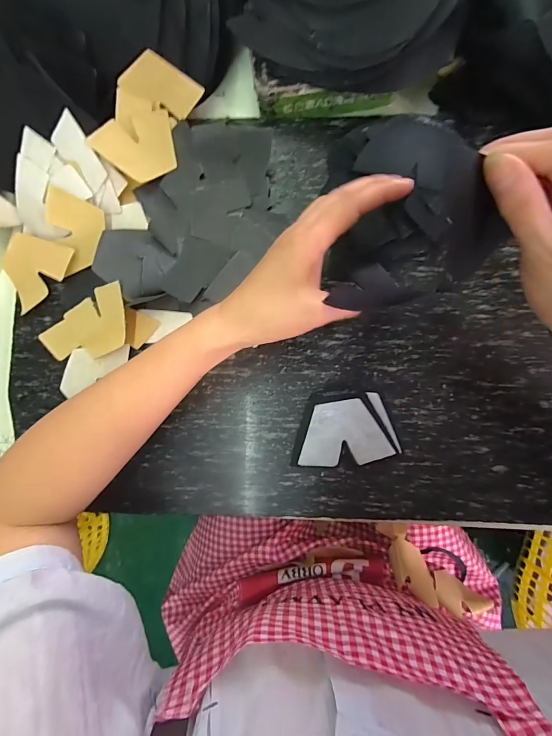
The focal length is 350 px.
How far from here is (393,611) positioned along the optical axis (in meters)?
0.283

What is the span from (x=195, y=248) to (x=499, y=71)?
0.315 m

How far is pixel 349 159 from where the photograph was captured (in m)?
0.313

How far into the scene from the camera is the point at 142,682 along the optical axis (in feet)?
0.799

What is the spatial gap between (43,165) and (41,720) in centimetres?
40.9

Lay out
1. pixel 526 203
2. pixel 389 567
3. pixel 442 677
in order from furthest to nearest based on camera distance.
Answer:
pixel 389 567 > pixel 442 677 > pixel 526 203

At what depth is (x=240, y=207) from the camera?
1.109ft

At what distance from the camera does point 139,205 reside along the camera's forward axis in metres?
0.345

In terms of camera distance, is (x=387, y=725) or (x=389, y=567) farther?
(x=389, y=567)

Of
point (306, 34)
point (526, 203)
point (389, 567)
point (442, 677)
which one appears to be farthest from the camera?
point (389, 567)

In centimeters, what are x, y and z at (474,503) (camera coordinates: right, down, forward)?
(17.9, 12.2, 31.4)

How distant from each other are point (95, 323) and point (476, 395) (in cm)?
36.6

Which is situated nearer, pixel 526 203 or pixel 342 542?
pixel 526 203

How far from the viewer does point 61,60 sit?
29.7 cm

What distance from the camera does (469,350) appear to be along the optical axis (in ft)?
1.069

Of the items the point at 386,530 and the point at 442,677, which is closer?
the point at 442,677

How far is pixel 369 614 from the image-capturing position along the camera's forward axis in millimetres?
269

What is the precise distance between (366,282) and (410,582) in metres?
0.338

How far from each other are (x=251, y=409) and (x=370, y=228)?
201mm

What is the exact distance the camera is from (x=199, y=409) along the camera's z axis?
0.335 meters

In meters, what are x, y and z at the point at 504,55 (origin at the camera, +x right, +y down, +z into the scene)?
(0.198, -0.270, 0.300)

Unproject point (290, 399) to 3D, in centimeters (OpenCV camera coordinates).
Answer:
(1.4, 3.0, 33.2)

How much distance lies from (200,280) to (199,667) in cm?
30.9
